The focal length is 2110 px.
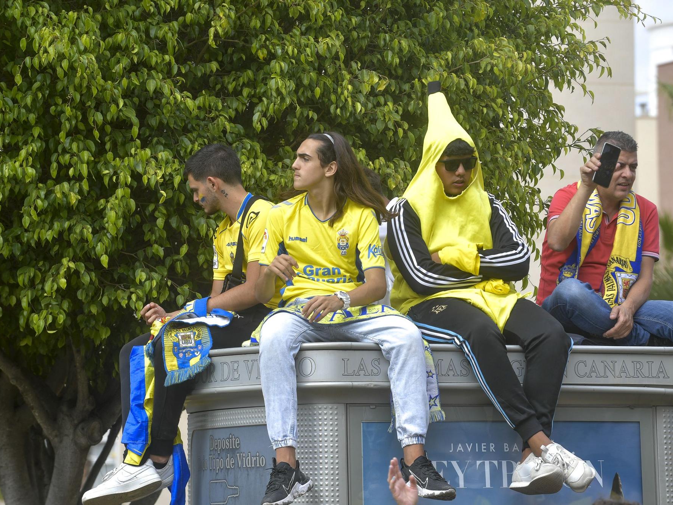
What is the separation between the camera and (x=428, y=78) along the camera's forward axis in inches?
680

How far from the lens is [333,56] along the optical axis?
17906 millimetres

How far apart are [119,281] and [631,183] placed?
6282mm

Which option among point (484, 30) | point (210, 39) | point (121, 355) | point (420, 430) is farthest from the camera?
point (484, 30)

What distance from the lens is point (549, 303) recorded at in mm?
11229

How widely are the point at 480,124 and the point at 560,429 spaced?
8683 millimetres

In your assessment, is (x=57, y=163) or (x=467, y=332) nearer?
(x=467, y=332)

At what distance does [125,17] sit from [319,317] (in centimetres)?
672

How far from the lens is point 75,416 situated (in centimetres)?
1954

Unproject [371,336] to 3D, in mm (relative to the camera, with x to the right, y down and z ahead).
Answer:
(168, 401, 10032)

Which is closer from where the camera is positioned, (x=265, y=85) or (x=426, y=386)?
(x=426, y=386)

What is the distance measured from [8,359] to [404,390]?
10.1 meters

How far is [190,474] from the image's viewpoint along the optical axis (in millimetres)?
11210

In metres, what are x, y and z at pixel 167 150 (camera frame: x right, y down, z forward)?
(-1.27, -0.76, 15.81)

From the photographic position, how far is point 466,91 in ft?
60.6

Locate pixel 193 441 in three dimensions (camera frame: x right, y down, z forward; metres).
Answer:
(-0.76, 1.01, 11.22)

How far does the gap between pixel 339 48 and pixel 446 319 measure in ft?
22.2

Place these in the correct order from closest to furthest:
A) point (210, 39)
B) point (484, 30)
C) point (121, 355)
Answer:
point (121, 355)
point (210, 39)
point (484, 30)

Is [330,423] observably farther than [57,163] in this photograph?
No

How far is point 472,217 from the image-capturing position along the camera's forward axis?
1113 centimetres

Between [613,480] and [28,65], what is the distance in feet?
20.4

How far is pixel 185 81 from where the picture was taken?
1715cm

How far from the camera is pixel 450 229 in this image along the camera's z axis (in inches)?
434
